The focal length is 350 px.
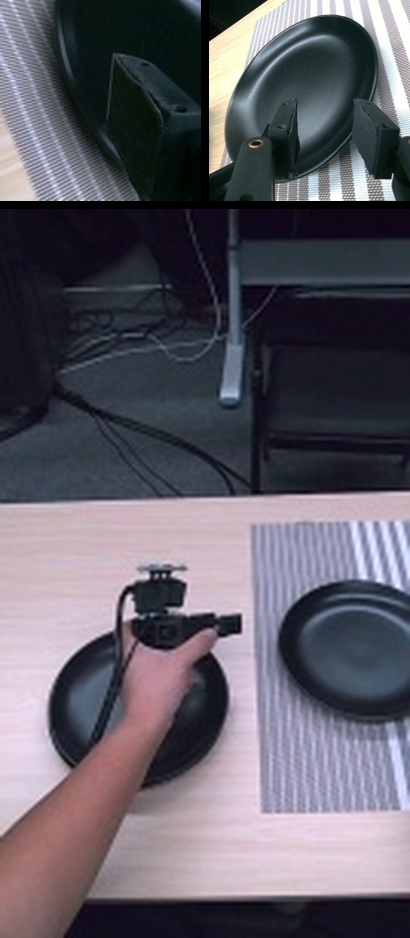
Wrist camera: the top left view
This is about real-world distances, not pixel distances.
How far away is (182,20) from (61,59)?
146 mm

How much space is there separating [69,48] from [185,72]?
0.113 meters

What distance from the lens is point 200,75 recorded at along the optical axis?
304 millimetres

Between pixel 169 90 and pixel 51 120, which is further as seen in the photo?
pixel 51 120

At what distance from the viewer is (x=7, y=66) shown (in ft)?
0.674

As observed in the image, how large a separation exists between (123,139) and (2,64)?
126mm

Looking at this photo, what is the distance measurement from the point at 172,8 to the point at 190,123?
0.250m

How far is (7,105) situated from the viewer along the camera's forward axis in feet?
0.643

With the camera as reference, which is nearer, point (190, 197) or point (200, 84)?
point (190, 197)

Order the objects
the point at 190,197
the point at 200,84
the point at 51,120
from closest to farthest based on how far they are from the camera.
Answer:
the point at 190,197 < the point at 51,120 < the point at 200,84

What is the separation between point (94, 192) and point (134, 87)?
13.6 centimetres

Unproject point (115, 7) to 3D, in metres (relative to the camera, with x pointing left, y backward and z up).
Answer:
(-0.011, -0.274, 0.071)

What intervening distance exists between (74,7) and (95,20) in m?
0.021

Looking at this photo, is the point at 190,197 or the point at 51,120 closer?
the point at 190,197

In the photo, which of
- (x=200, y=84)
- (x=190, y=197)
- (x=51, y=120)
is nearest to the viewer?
(x=190, y=197)

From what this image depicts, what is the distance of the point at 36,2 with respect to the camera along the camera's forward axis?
240 millimetres

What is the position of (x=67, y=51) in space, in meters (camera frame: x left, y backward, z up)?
(0.020, -0.212, 0.029)

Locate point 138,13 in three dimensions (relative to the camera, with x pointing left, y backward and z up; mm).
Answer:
(-29, -288, 69)

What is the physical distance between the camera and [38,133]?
20.4 cm

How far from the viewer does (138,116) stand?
3.54 inches

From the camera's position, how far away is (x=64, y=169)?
20.7cm

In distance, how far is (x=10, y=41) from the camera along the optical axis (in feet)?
0.702

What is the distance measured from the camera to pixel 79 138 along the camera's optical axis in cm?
22.2
